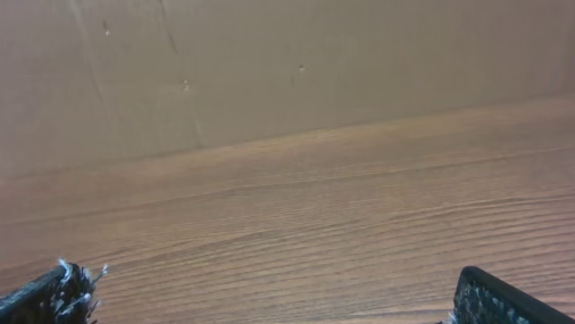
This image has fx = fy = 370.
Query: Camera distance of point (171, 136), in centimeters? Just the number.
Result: 64.8
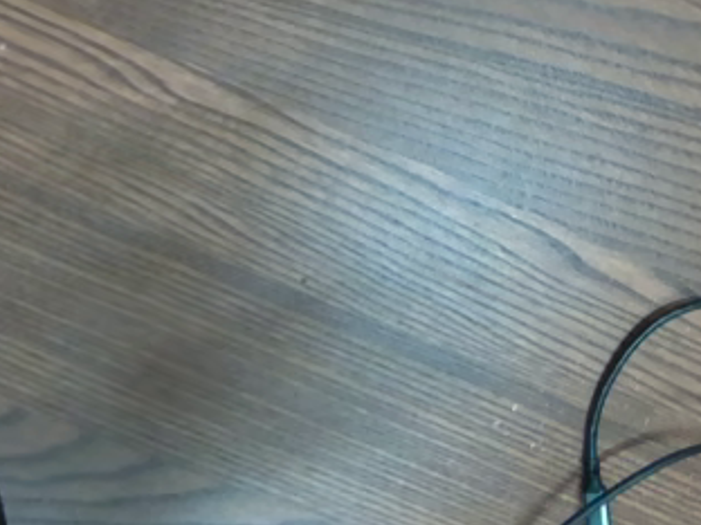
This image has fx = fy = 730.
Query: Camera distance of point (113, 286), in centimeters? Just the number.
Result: 31.7
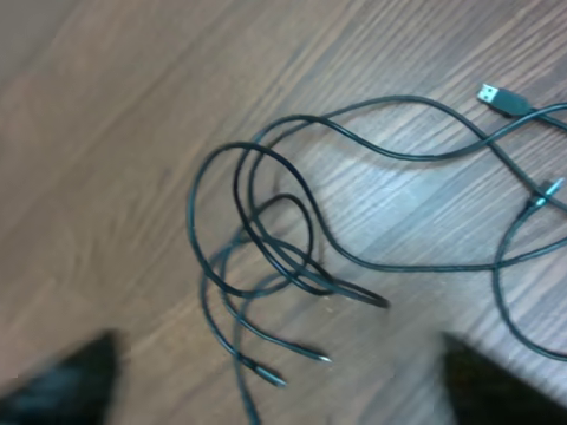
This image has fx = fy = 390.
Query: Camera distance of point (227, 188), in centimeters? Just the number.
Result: 38.3
